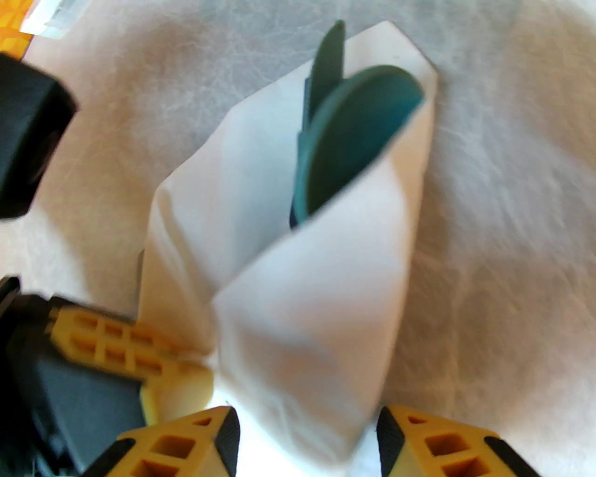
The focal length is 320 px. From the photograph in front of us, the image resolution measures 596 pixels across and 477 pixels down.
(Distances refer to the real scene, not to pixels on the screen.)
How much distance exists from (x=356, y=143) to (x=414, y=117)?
0.019 meters

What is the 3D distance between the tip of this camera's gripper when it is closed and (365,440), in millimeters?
30

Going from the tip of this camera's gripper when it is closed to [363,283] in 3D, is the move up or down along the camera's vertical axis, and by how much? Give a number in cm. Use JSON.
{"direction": "up", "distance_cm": 4.2}

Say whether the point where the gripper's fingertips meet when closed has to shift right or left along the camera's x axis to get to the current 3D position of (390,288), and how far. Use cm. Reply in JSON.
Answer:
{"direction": "right", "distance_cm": 2.1}

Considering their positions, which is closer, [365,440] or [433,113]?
[433,113]

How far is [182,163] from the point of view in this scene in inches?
4.28

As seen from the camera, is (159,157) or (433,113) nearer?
(433,113)

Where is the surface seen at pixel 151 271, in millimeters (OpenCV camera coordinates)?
(-62, 6, 117)

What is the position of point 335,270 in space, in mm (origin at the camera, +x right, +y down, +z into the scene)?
(8, 4, 82)

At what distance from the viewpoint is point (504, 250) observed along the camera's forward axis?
0.076m

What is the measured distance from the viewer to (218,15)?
9.6cm

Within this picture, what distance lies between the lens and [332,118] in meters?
0.073

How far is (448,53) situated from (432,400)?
0.112 meters

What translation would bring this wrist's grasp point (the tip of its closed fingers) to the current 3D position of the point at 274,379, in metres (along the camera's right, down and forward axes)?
(-0.011, -0.010, 0.004)

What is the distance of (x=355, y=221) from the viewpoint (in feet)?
0.257

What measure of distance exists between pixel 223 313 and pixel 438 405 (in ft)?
0.258

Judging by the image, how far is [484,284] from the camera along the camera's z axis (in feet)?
0.262

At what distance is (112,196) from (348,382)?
0.425 ft

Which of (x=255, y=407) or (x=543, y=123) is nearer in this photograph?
(x=543, y=123)

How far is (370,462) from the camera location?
0.326 feet

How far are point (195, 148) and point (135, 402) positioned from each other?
0.291 ft

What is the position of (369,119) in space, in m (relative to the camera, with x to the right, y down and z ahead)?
(0.017, -0.036, 0.075)

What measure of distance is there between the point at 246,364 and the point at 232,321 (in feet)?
0.050

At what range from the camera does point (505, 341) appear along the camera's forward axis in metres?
0.079

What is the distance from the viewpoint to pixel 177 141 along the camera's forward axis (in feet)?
0.356
